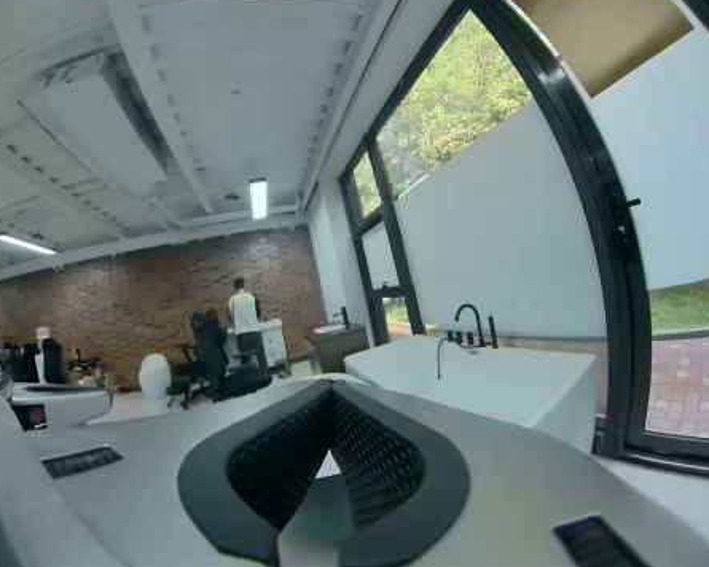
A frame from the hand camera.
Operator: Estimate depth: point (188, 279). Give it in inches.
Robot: 177.5 inches
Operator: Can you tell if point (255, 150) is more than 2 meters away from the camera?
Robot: Yes
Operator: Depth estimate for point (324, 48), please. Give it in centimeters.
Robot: 168.4 centimeters
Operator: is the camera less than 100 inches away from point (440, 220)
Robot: Yes
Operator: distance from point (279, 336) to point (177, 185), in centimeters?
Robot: 327.1 centimeters
